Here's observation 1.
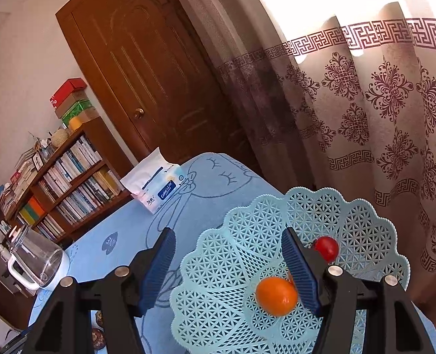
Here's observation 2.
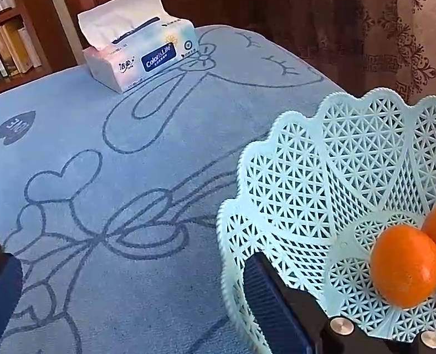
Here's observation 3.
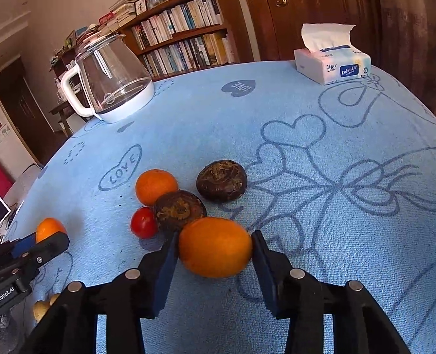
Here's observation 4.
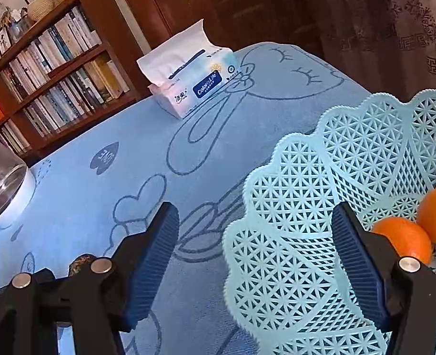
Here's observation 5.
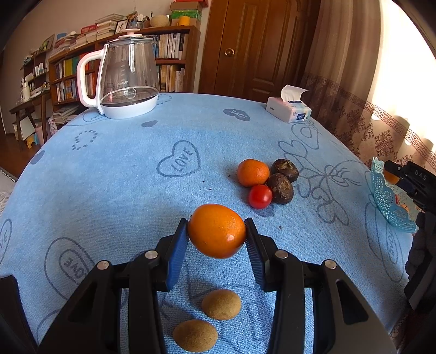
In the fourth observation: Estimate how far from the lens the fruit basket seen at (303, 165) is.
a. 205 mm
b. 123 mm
a
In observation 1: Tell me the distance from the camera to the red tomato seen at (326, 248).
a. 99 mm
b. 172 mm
b
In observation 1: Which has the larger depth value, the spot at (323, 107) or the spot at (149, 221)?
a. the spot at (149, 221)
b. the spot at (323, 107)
b
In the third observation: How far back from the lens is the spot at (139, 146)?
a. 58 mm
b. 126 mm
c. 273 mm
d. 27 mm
c
